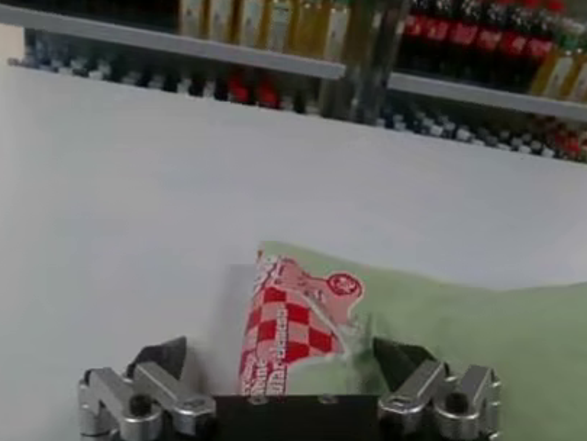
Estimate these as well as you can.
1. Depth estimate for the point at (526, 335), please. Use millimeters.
285 mm
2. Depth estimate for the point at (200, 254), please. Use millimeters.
301 mm
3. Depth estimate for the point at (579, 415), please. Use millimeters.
239 mm
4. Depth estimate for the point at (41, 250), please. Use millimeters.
270 mm
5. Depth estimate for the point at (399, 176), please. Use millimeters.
480 mm
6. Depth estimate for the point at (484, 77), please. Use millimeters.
1347 mm
